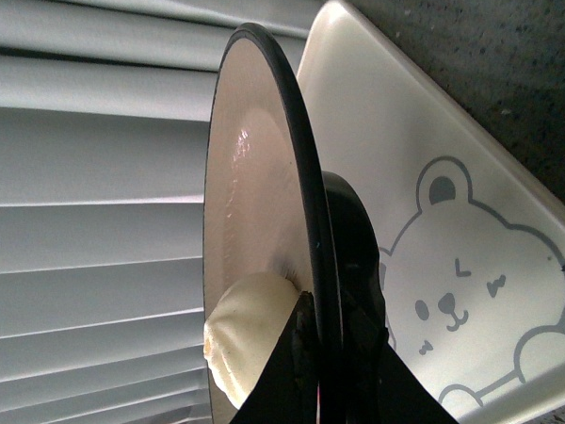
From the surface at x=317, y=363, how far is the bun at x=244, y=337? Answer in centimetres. 7.3 centimetres
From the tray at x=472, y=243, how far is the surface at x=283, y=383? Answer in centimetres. 12.3 centimetres
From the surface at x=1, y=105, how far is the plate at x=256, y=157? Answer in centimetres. 24.1 centimetres
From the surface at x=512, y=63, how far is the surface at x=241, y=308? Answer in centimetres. 14.2 centimetres
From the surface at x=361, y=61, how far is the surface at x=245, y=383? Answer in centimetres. 19.7 centimetres
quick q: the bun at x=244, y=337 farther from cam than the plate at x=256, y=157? No
